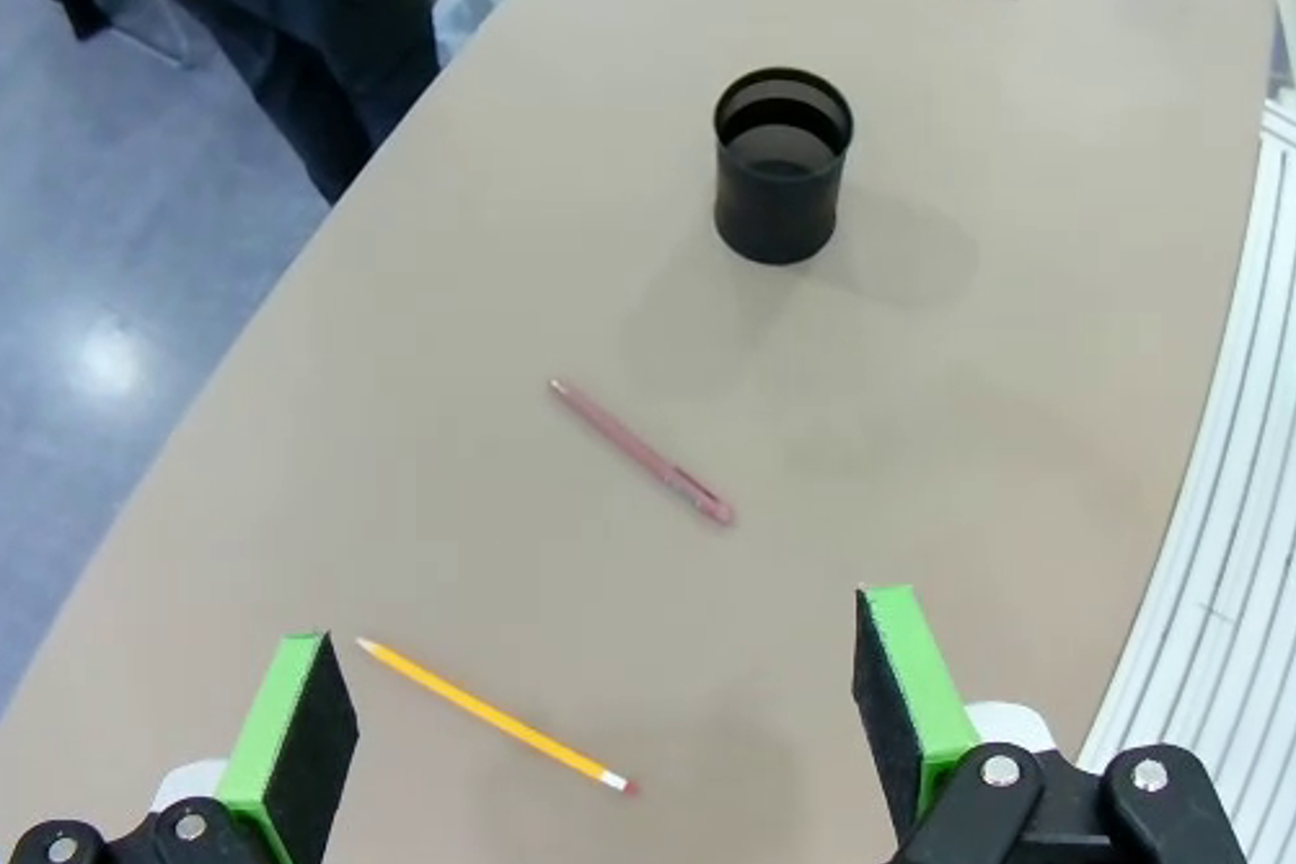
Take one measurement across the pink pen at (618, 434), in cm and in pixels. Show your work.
Physical size ~ 13.9 cm
Edge pixels: (553, 384), (731, 521)
Apparent size = sqrt((731 - 553)**2 + (521 - 384)**2) = 225 px
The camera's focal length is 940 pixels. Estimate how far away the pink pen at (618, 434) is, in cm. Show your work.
Depth = focal length * physical size / apparent size = 940 * 13.9 / 225 = 58.1 cm
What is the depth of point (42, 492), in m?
1.683
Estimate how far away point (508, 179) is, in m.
0.655
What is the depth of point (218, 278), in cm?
181.3
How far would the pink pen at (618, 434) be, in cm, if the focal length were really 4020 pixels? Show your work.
Depth = focal length * physical size / apparent size = 4020 * 13.9 / 225 = 248.3 cm
